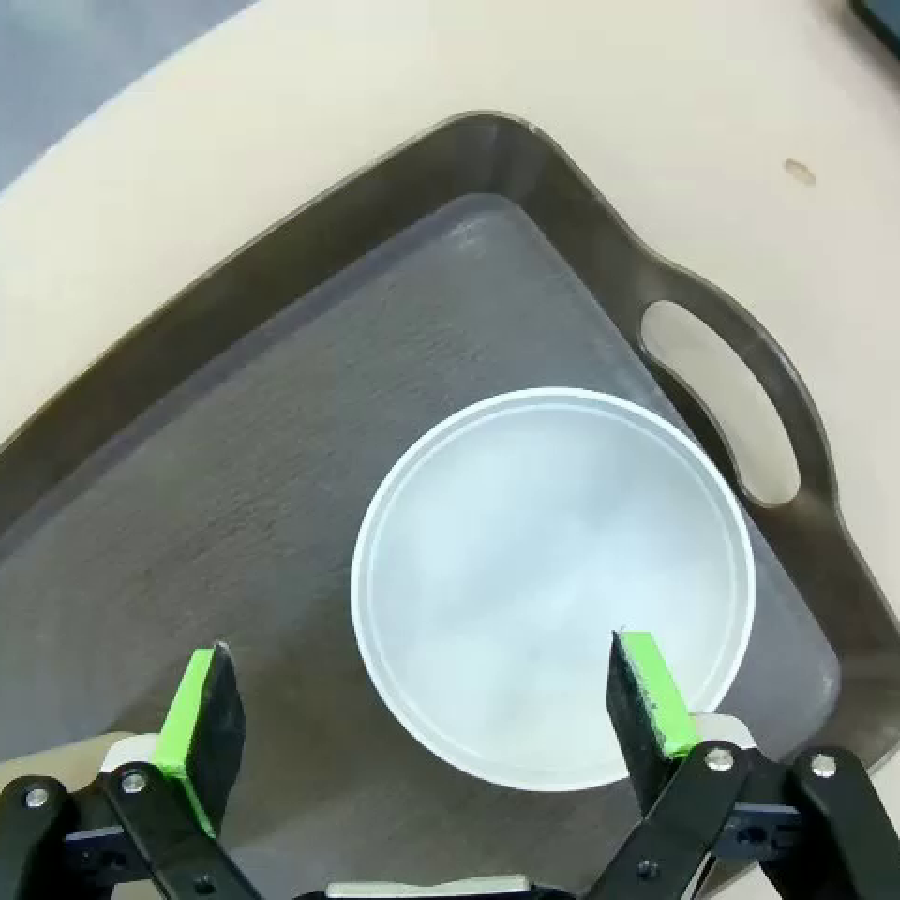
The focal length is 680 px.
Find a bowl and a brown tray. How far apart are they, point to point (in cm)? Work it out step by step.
Bowl: at (550, 582), depth ≈ 22.4 cm
Brown tray: at (261, 375), depth ≈ 25.5 cm
Difference in the image plane ≈ 13.1 cm
Depth difference = 25.5 - 22.4 = 3.1 cm
Straight-line distance = sqrt(difference in the image plane^2 + depth difference^2) = sqrt(13.1^2 + 3.1^2) = 13.5 cm
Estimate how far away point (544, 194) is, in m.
0.25
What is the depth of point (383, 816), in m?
0.23
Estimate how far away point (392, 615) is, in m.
0.20
